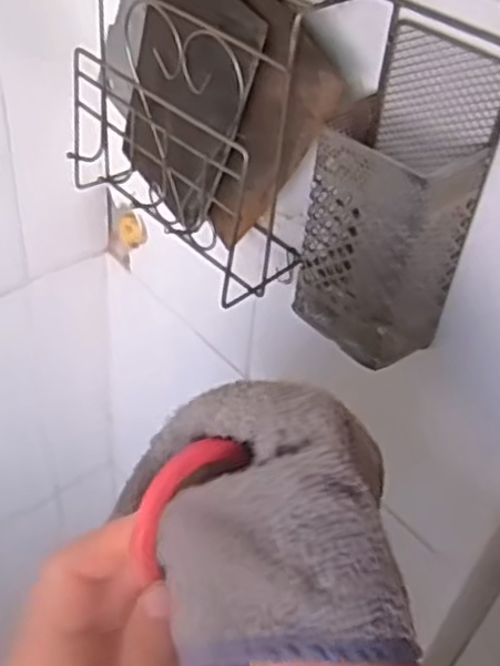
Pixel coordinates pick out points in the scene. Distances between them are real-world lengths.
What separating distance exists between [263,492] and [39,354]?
68.6 centimetres

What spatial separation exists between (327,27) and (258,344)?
30.6 cm

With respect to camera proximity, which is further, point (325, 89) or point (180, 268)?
point (180, 268)

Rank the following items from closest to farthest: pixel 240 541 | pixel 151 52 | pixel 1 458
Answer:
pixel 240 541
pixel 151 52
pixel 1 458

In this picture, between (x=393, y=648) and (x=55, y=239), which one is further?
(x=55, y=239)

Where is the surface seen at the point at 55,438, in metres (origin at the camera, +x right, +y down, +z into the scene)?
(-0.265, 0.143, 1.040)

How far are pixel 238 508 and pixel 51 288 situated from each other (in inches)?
24.76

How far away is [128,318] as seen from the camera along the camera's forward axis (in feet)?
2.98

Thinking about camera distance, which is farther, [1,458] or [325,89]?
[1,458]

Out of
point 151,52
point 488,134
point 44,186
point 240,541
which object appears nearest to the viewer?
point 240,541

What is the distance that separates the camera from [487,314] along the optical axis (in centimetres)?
47.9

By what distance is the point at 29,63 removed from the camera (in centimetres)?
64.3

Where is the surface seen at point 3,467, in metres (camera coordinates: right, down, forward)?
(-0.324, 0.176, 1.001)

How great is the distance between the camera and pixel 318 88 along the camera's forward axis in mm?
431

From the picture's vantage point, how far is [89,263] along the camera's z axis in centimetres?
87.0

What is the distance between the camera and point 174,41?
0.49 metres

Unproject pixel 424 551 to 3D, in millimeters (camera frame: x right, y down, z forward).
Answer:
(136, 172, 641)

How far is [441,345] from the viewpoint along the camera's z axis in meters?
0.52

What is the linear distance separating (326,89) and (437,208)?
0.294ft

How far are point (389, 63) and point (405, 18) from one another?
28 millimetres

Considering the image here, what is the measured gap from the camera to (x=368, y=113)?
1.535 feet

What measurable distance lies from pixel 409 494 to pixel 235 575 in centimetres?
38.5

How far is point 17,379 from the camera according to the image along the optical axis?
0.92 meters
